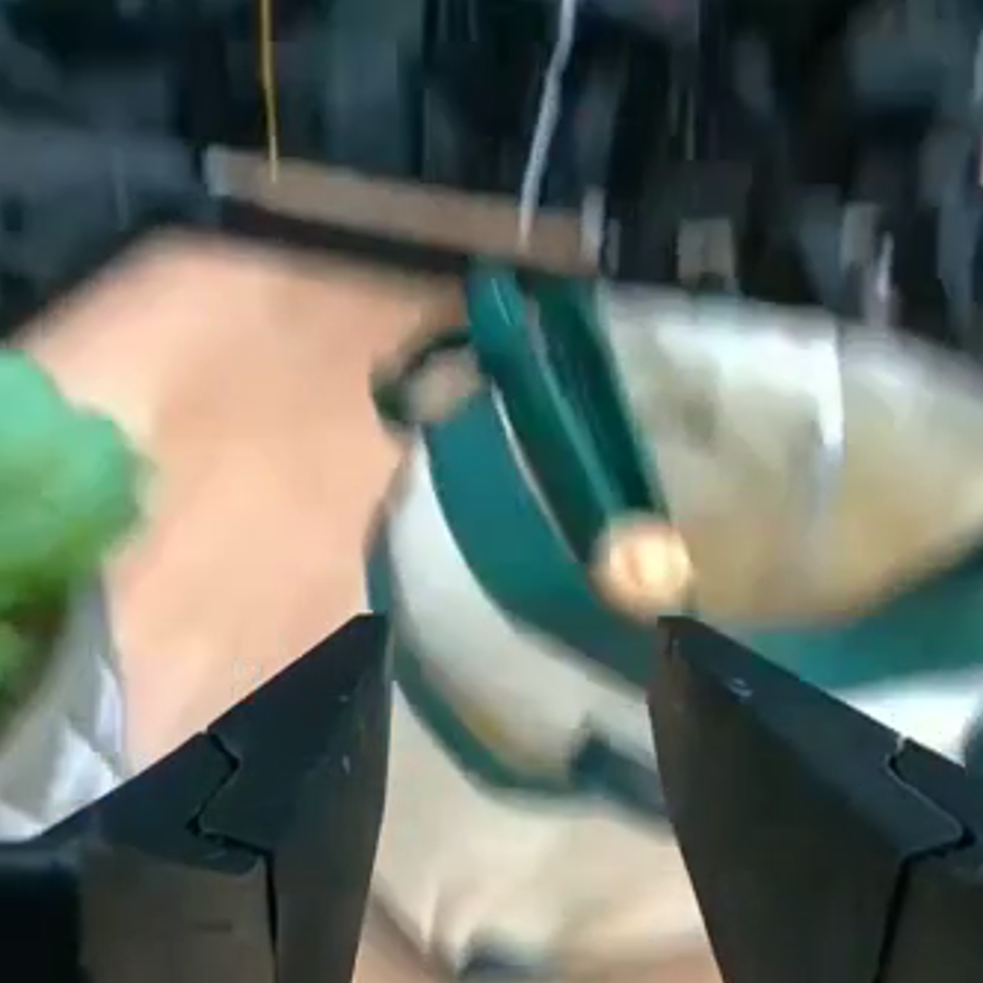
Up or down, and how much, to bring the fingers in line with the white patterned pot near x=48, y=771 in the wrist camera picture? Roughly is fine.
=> 5cm down.
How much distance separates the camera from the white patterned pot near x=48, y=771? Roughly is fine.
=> Roughly 16cm.
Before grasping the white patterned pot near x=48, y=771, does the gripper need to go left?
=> Yes.
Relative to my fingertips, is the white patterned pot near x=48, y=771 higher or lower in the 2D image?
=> Lower.
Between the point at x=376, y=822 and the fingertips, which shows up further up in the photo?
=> The fingertips.
